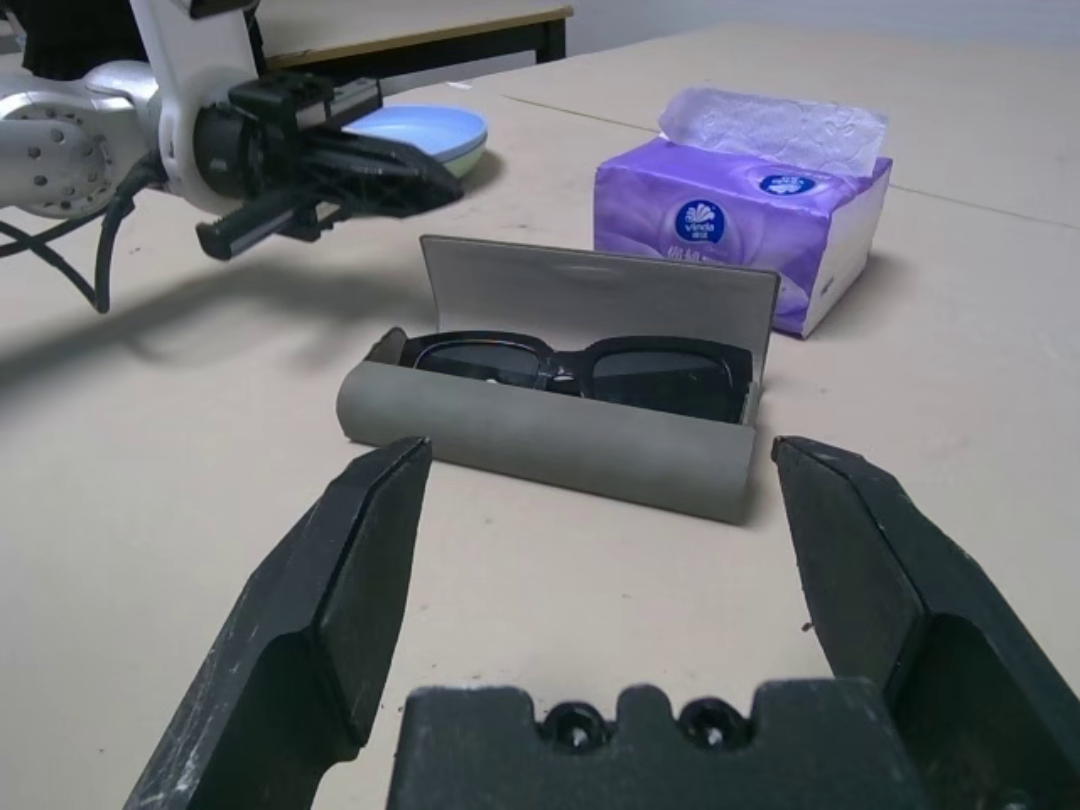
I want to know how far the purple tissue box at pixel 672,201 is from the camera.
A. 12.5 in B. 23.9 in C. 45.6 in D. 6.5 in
A
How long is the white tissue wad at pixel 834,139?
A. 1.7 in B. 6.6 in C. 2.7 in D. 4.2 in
D
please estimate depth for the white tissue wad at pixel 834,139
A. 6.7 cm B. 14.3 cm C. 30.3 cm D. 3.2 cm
C
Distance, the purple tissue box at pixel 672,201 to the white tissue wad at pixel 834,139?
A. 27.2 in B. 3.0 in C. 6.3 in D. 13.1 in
B
